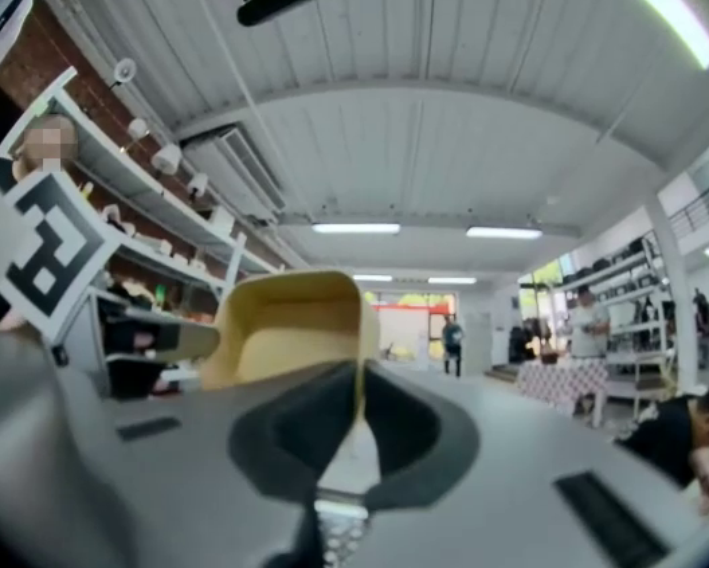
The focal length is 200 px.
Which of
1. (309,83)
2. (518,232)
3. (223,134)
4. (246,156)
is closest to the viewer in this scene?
(309,83)

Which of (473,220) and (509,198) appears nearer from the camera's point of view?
(509,198)

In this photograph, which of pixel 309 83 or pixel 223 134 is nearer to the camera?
pixel 309 83

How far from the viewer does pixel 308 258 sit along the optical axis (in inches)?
198.98

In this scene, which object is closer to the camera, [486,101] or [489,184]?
[486,101]

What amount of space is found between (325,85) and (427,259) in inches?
157.45

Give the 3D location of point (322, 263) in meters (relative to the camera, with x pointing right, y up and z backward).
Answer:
(-0.807, 0.509, -5.063)

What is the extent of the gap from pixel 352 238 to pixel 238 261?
2.276 meters

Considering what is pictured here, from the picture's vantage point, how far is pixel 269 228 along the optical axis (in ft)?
9.838

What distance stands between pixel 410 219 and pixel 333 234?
149.5 cm

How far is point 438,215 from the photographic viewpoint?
2839mm

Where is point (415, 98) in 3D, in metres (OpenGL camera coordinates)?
(0.443, 1.342, -1.070)

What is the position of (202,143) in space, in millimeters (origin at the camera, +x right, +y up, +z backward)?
(-1520, 1334, -1412)

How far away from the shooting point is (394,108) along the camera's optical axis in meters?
1.343

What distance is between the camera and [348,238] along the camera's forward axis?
3.813 metres

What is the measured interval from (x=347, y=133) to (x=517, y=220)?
9.742 feet

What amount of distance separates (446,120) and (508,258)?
12.589ft

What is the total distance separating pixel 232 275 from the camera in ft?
6.273

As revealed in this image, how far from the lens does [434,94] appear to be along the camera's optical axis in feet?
3.314

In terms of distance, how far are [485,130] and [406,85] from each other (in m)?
0.953

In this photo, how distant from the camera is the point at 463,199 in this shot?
2.402 m

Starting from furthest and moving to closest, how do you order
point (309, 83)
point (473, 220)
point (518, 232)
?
point (473, 220), point (518, 232), point (309, 83)

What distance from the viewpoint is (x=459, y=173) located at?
1980 mm
